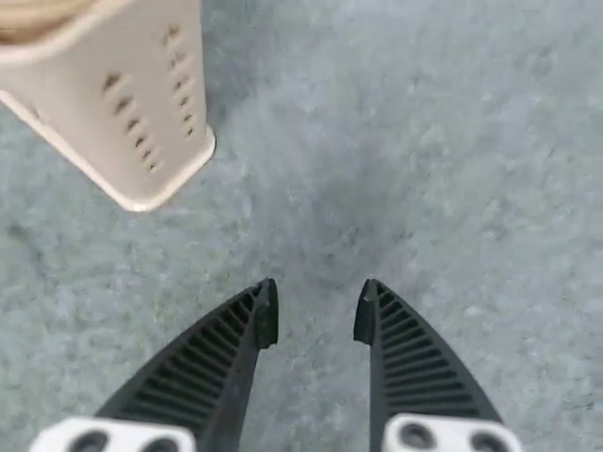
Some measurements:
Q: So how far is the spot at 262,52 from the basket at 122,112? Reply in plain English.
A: About 15.3 cm apart.
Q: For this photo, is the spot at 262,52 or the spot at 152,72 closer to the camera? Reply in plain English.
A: The spot at 152,72 is the nearer one.
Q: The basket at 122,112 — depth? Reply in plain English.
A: Roughly 16.6 cm from the viewpoint.
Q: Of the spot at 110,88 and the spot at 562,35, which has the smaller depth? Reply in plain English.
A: Closer: the spot at 110,88
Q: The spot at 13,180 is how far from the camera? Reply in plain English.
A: Maybe 24.5 cm.
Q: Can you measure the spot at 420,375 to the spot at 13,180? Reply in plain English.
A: About 25.4 cm.
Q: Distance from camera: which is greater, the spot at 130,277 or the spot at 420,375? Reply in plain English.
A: The spot at 130,277 is further away.
